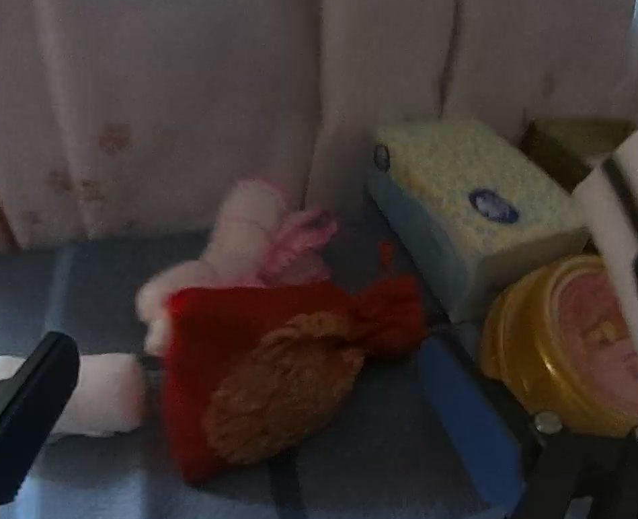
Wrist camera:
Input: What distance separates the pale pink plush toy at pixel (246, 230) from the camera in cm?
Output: 18.2
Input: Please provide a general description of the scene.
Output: Several items rest on a dark bluish surface in front of a pale curtain in dim light. A red fabric item with a brown patch lies in the middle, with a pale pink soft object behind it. A yellow and blue patterned box and a gold container are on the right, and dark gripper parts appear at the edges.
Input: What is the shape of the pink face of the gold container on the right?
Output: Round
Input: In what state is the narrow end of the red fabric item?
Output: Gathered together
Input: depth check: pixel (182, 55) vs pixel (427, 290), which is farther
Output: pixel (427, 290)
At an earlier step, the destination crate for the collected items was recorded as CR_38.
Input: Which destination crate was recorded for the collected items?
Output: CR_38
